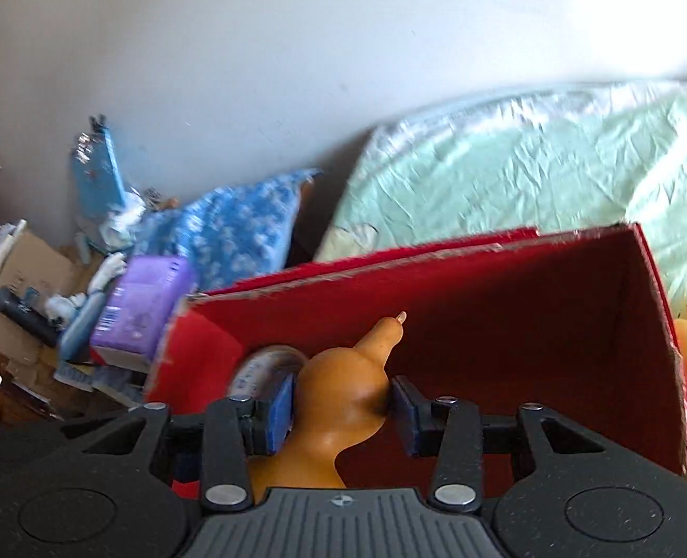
Operator: What's the camera depth reading for the pale green sheet at (524, 166)? [cm] Just the number.
Robot: 36.7
Operator: How far from the camera would you say the surface at (547, 376) is? [cm] Just the number.
Robot: 23.5
Operator: Is the red box at (524, 324) farther from the camera than the gourd at (341, 396), or is it the other way around?
Robot: red box
Operator: Need depth of the surface at (133, 249) from the camera. [cm] Just the number.
Robot: 77.5
Operator: How far back from the lens is the surface at (469, 164)? [cm] Just the number.
Robot: 40.7
Operator: Please give distance of the pale green sheet at (524, 166) from the gourd at (341, 396). [cm] Just the number.
Robot: 34.8
Operator: What distance separates the surface at (181, 132) from the camera? [cm] Just the number.
Robot: 67.8
Operator: Quick check: how far is the surface at (400, 286) from the red box at (524, 324)? [cm] Just the number.
Robot: 8.0
